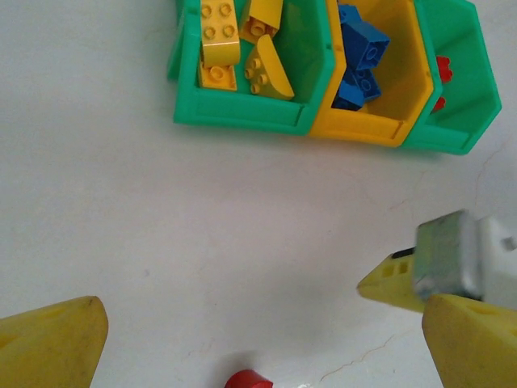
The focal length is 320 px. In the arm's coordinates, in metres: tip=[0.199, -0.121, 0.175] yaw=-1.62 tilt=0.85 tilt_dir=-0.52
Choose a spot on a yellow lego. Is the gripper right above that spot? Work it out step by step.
Yellow lego: at (264, 72)
Where the gripper would land: (162, 297)
Gap right in the image ~ 0.068 m
Gap up in the image ~ 0.192 m
Image right, in the arm's axes = (cos(yaw), sin(yaw)) = (cos(-1.62), sin(-1.62)) = (-0.049, -0.999)
Image up, in the arm's axes = (-sin(yaw), cos(yaw)) = (0.999, -0.049)
Move = gap right * image right + gap up * image up = 0.068 * (-0.049, -0.999) + 0.192 * (0.999, -0.049) = (0.188, -0.077) m
Target = tip + move = (0.199, -0.121) + (0.188, -0.077) = (0.387, -0.198) m
Length of the move = sqrt(0.188**2 + (-0.077)**2) = 0.203 m
Lined up (within 0.02 m)? 0.203 >= 0.02, so no
